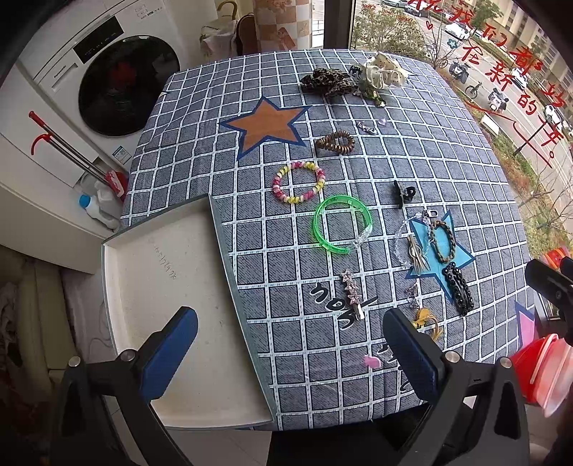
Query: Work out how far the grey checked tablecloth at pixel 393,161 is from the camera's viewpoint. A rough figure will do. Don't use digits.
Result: three hundred four millimetres
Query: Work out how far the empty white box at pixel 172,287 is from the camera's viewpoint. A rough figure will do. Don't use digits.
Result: two hundred sixty-nine millimetres
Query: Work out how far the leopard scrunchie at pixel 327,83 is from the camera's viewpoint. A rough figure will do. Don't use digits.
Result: three hundred nineteen millimetres
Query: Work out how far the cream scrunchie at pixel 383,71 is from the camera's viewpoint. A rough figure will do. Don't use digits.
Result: two hundred ninety-two millimetres
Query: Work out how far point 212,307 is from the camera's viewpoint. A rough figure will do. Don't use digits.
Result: two hundred sixty millimetres
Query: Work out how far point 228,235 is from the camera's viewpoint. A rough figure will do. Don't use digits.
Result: two hundred eighty-eight millimetres
